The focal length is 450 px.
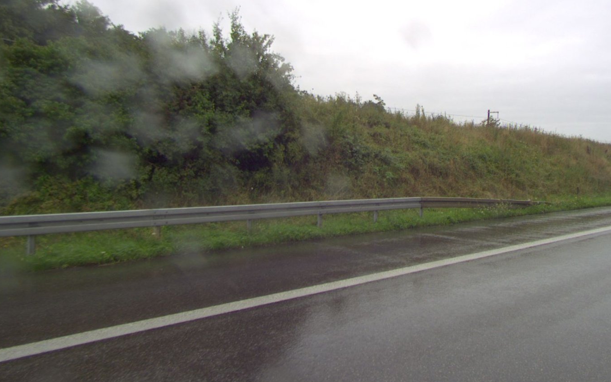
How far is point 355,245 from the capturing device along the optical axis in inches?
449

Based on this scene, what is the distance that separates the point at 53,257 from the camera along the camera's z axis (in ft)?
24.0

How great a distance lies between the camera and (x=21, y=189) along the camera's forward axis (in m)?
10.4

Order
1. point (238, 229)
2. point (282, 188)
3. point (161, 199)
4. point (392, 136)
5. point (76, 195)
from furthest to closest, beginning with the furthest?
point (392, 136) > point (282, 188) > point (161, 199) > point (76, 195) > point (238, 229)

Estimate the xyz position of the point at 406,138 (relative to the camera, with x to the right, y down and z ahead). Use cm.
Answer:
(504, -249, 2194)

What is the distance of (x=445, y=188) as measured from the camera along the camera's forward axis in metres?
19.7

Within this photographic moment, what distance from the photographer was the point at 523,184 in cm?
2393

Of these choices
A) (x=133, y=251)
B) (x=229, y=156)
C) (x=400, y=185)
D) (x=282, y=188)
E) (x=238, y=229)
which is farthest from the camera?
(x=400, y=185)

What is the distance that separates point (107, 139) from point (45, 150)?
1.30 meters

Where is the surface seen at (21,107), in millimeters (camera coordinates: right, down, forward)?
(-6266, -1790, 10283)

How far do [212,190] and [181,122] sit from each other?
6.79ft

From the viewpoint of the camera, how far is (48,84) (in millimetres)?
10803

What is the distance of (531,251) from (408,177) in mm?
10648

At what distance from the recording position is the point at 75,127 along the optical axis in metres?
10.2

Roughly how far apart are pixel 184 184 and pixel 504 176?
17.8m

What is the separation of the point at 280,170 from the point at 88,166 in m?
5.55

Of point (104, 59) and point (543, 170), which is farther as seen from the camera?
point (543, 170)

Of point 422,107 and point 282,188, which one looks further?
point 422,107

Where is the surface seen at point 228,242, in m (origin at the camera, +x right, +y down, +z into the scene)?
(-1.52, 0.98, 9.05)

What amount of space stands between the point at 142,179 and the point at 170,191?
2.47 feet

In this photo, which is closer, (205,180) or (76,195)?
(76,195)

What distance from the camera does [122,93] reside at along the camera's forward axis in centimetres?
1202

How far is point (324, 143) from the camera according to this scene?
56.8ft
